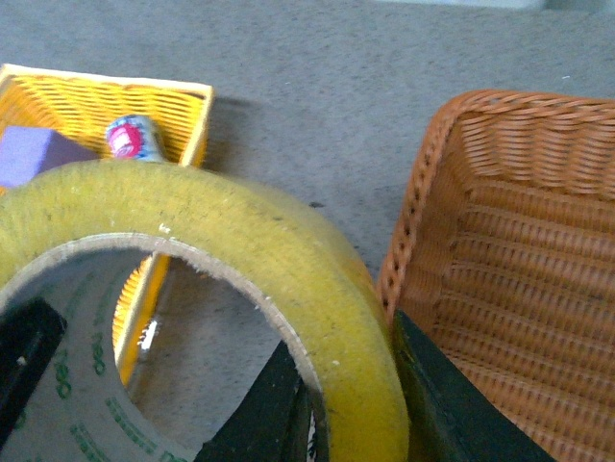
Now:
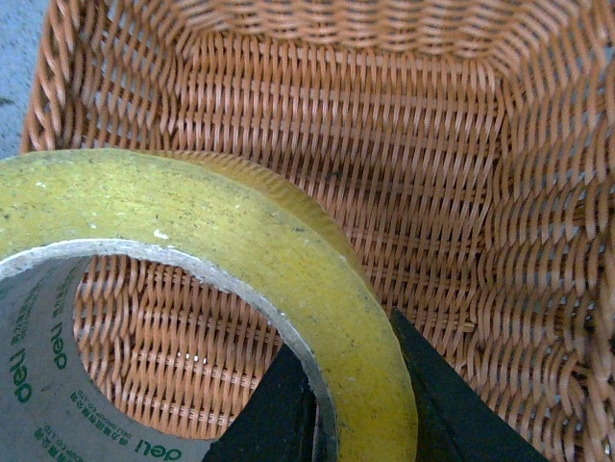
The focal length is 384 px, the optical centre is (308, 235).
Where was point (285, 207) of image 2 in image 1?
moved
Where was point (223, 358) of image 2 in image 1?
hidden
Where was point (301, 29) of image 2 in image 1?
[567, 181]
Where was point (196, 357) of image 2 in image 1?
hidden
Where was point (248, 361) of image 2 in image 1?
hidden
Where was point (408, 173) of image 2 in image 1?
out of view
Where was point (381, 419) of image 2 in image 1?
moved
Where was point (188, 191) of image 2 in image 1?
moved
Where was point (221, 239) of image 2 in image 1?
moved
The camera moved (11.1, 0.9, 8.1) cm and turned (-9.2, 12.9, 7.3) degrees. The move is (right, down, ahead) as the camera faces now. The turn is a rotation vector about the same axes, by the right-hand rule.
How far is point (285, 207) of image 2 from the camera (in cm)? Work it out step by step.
Same point in image 1: it moved, so can't triangulate
Depth ≈ 6.5 cm
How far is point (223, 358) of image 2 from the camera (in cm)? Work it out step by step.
Same point in image 1: hidden, so can't triangulate
Depth ≈ 19.5 cm
